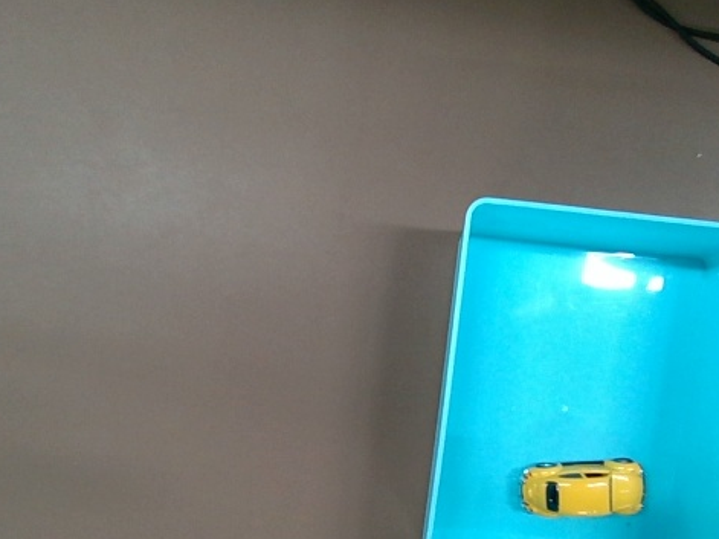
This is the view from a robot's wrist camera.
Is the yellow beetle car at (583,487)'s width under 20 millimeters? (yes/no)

No

